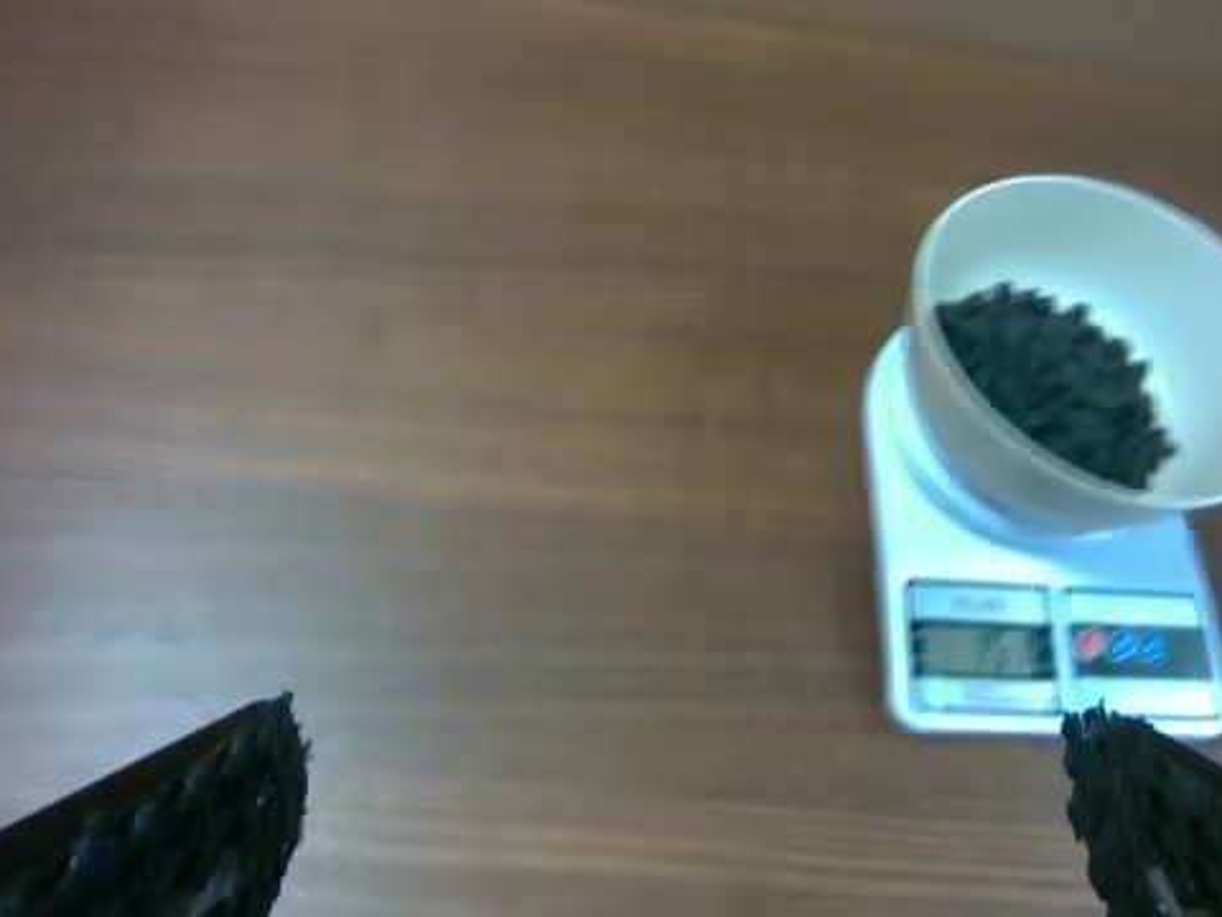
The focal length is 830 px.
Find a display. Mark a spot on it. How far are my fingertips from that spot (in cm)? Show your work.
Where the fingertips would meet: at (700, 753), depth ≈ 9.5 cm
Display: at (963, 650), depth ≈ 34.9 cm
Ahead = object depth − fingertip depth = 34.9 − 9.5 = 25.4 cm
Right of the fingertips ≈ 10.9 cm
Down from the fingertips ≈ 4.7 cm
Total distance = √(ahead² + right² + down²) = √(25.4² + 10.9² + 4.7²) = 28.0 cm
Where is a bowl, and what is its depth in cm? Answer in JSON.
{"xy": [1075, 238], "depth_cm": 39.3}
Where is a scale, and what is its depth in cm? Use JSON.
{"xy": [1042, 625], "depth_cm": 35.7}
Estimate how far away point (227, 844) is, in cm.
8.1
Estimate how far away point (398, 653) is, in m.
0.336
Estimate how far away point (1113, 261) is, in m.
0.397
